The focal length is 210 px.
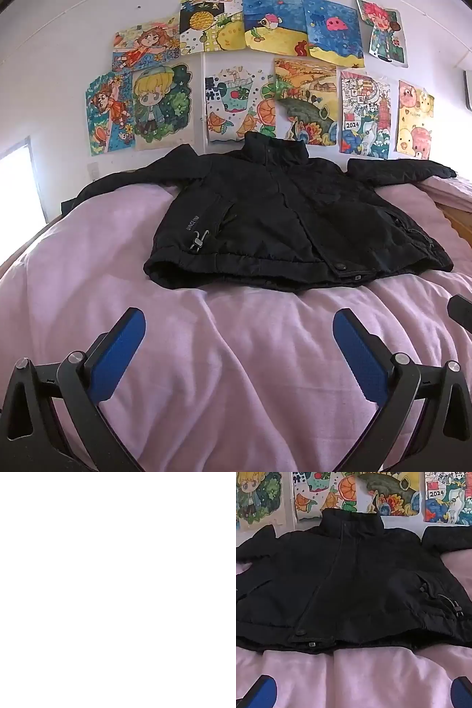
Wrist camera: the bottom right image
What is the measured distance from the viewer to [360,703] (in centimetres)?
17.1

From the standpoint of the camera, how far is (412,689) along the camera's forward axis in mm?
178

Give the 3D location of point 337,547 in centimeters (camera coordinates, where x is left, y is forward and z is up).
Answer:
(4.4, 56.1, 11.7)

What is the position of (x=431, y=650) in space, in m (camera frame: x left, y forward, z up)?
(-0.094, 0.232, -0.072)

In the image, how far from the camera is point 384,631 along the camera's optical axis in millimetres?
240

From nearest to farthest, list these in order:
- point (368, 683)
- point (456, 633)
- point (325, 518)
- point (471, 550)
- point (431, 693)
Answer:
1. point (431, 693)
2. point (368, 683)
3. point (456, 633)
4. point (471, 550)
5. point (325, 518)

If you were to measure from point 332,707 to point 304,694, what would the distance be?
3.4cm

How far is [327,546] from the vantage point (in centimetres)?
55.3

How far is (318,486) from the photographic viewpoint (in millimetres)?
789

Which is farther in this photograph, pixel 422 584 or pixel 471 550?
pixel 471 550

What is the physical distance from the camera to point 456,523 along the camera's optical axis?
82.3 centimetres

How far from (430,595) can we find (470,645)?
0.10 meters

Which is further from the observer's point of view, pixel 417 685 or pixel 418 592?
pixel 418 592

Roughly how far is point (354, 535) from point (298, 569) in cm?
31.7

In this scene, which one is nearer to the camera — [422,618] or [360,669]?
[360,669]

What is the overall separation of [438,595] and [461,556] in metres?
0.27

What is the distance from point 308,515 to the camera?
2.724 ft

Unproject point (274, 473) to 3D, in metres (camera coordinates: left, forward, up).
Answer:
(0.350, 0.764, 0.523)

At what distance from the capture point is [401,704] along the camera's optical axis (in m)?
0.17

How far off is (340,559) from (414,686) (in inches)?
15.13

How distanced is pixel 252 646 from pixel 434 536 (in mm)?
587

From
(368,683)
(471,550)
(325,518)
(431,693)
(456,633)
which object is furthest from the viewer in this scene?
(325,518)

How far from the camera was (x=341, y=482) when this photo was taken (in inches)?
30.88
